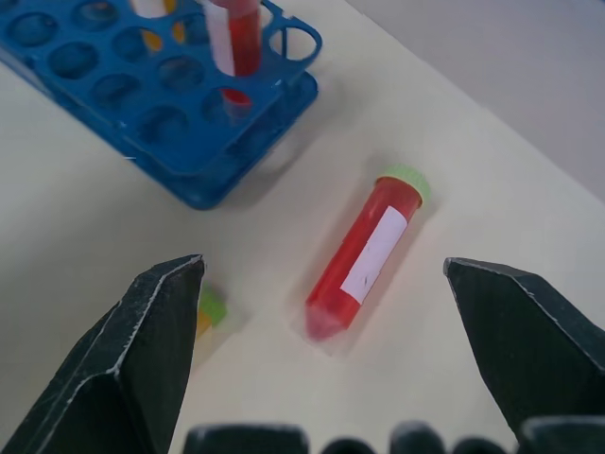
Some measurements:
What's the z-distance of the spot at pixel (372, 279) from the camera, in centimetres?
22.2 cm
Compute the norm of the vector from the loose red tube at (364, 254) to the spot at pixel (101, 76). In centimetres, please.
18.7 cm
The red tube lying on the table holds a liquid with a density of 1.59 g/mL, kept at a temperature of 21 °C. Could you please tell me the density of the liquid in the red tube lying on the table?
1.59 g/mL
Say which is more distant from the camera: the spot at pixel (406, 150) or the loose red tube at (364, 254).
the spot at pixel (406, 150)
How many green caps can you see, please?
Two green caps.
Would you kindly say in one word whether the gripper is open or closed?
Open
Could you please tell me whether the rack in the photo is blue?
Yes, it is.
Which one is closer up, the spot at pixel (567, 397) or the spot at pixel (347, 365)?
the spot at pixel (567, 397)
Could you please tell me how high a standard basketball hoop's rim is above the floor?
10 feet (about 3.05 metres)
